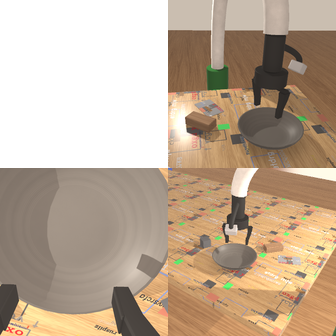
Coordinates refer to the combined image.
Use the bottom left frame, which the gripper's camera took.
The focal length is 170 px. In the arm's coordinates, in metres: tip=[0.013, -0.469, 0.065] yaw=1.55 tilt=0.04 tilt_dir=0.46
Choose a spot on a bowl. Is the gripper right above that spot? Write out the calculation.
Bowl: pixel (73, 232)
Spot straight below the gripper: (69, 242)
Error right in the picture ≈ 0.005 m
Error up in the picture ≈ 0.011 m
Picture right, in the arm's axes = (cos(yaw), sin(yaw)) = (cos(1.55), sin(1.55)) = (0.021, 1.000)
Picture up, in the arm's axes = (-sin(yaw), cos(yaw)) = (-1.000, 0.021)
Move = error right × picture right + error up × picture up = 0.005 × (0.021, 1.000) + 0.011 × (-1.000, 0.021) = (-0.011, 0.005) m
Target = tip + move = (0.013, -0.469) + (-0.011, 0.005) = (0.002, -0.464) m
Length of the move = √((-0.011)² + 0.005²) = 0.012 m
Lined up (within 0.02 m)? 0.012 < 0.02, so yes
